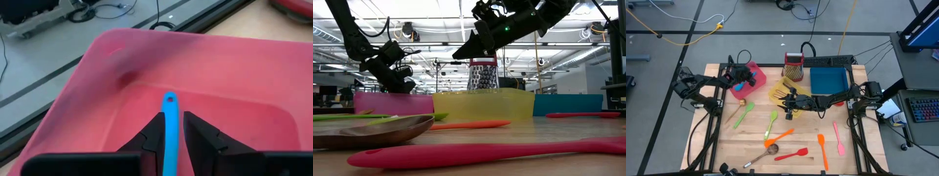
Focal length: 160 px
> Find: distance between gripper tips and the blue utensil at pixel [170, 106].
4.1 cm
